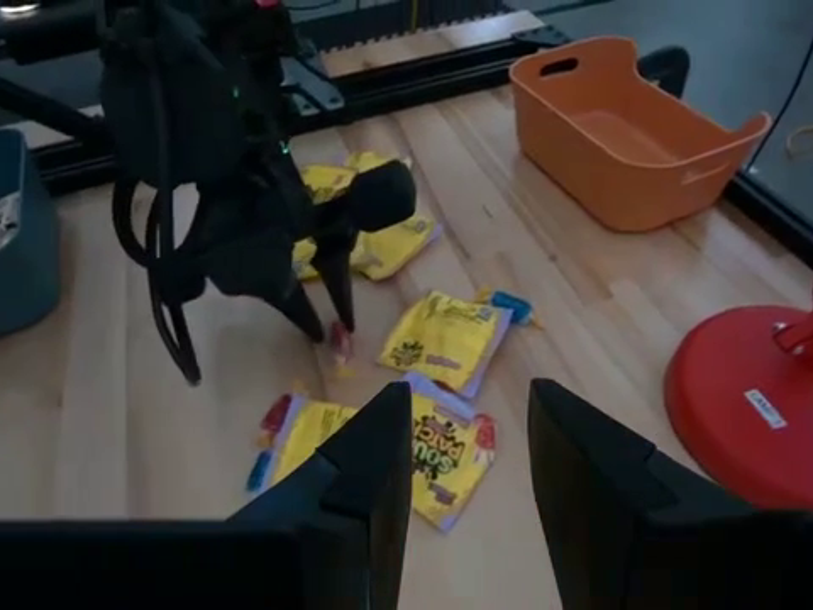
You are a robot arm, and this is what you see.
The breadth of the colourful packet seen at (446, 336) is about 7.3 centimeters.
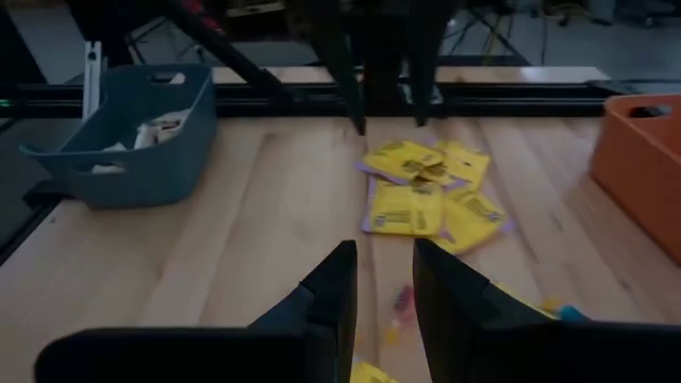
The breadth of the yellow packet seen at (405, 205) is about 7.3 centimeters.
